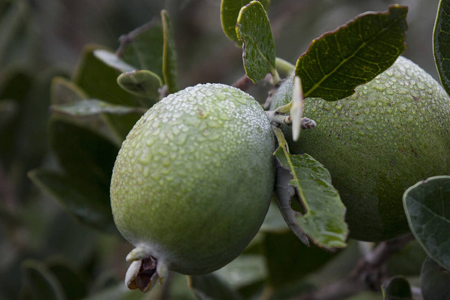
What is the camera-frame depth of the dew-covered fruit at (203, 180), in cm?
34.1
